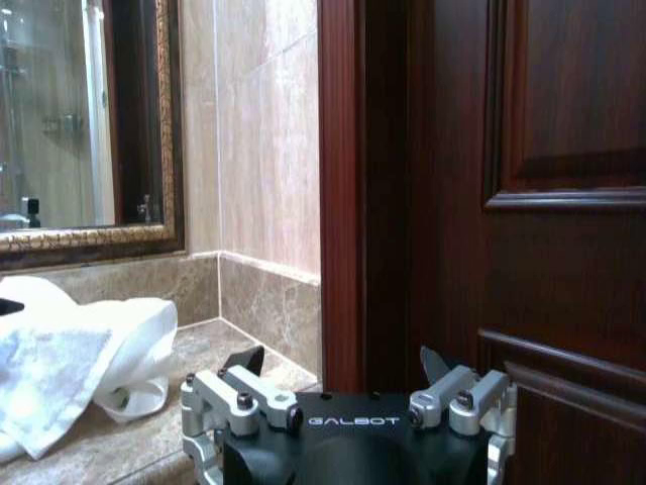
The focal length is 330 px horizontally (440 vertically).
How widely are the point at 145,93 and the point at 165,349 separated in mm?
423

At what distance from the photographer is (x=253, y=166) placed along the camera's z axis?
66.8 centimetres

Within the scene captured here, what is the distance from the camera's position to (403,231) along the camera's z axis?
1.665ft

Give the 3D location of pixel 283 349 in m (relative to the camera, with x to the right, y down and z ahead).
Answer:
(-0.076, 0.137, 0.588)

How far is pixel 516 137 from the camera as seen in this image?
400 mm

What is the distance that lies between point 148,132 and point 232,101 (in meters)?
0.18

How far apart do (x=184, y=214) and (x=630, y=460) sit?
76.8 centimetres

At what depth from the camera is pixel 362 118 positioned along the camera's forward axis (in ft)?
1.46

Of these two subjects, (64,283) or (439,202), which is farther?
(64,283)

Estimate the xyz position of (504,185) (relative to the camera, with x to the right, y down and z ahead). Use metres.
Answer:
(0.226, -0.058, 0.413)

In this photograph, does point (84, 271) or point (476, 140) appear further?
point (84, 271)

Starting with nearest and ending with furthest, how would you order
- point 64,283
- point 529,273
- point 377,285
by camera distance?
point 529,273 → point 377,285 → point 64,283

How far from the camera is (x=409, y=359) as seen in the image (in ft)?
1.72

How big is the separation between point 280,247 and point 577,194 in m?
0.44

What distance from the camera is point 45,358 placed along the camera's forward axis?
0.40 meters

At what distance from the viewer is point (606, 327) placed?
342mm

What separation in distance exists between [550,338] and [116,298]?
0.72 meters

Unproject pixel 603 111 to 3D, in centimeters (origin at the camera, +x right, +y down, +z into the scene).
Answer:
(28.8, -10.5, 33.8)

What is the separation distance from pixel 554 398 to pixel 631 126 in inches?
9.09

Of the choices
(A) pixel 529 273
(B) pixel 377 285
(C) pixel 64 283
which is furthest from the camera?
(C) pixel 64 283

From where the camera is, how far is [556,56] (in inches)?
14.41

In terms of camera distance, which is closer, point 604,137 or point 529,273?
point 604,137

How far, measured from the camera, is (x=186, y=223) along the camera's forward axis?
2.410ft
